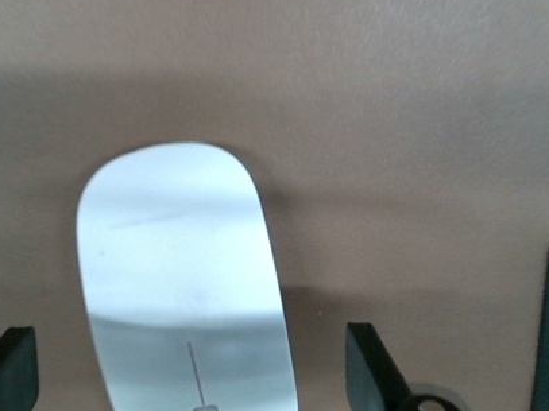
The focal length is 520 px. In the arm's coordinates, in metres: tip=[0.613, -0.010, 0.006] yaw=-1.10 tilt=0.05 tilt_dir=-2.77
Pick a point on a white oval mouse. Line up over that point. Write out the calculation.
White oval mouse: at (185, 295)
Going straight down, the gripper lands at: (194, 335)
Gap right in the picture ~ -0.002 m
Gap up in the picture ~ 0.013 m
Picture right, in the arm's axes = (cos(yaw), sin(yaw)) = (cos(-1.10), sin(-1.10)) = (0.454, -0.891)
Picture up, in the arm's axes = (-sin(yaw), cos(yaw)) = (0.891, 0.454)
Move = gap right * picture right + gap up * picture up = -0.002 * (0.454, -0.891) + 0.013 * (0.891, 0.454) = (0.011, 0.008) m
Goal = tip + move = (0.613, -0.010) + (0.011, 0.008) = (0.624, -0.002) m
Distance to move = sqrt(0.011**2 + 0.008**2) = 0.014 m
Already lined up (within 0.02 m)? 0.014 < 0.02, so yes
